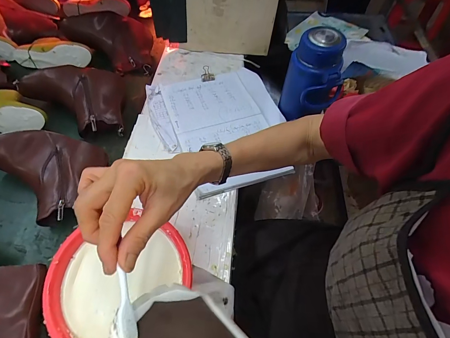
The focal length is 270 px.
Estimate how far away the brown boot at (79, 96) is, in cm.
61.8
